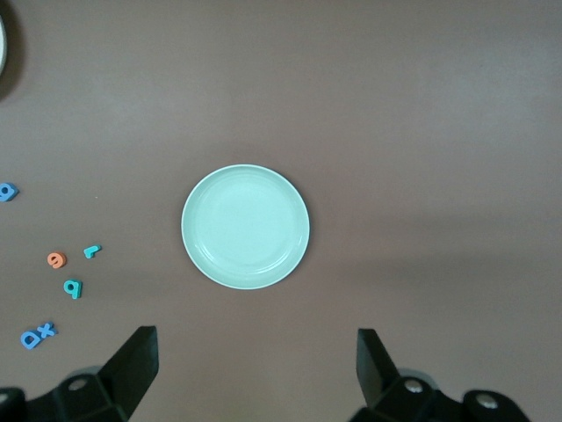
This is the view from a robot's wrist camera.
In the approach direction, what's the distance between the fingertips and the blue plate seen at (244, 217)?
Roughly 0.381 metres.
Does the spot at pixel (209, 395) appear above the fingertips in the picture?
No.
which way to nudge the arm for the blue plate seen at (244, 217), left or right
Left for the blue plate seen at (244, 217).
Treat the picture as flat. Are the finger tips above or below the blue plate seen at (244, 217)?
In the picture, the finger tips are below the blue plate seen at (244, 217).
